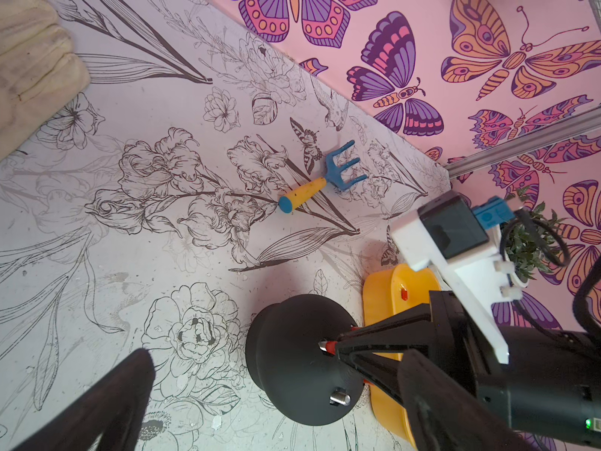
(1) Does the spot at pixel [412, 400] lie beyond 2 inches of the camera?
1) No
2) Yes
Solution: 2) Yes
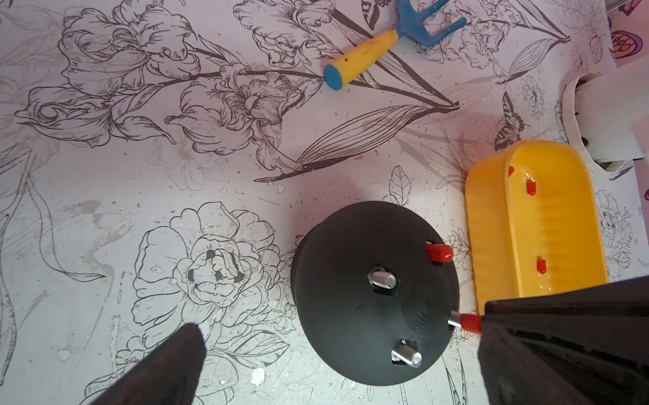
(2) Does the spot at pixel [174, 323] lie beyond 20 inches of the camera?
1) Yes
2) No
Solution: 2) No
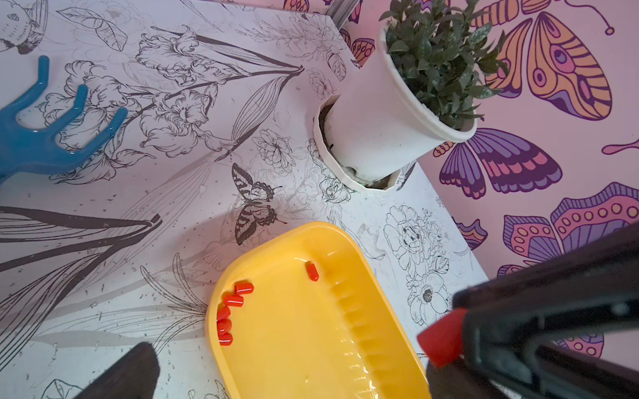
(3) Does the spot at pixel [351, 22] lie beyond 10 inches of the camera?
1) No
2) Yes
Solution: 2) Yes
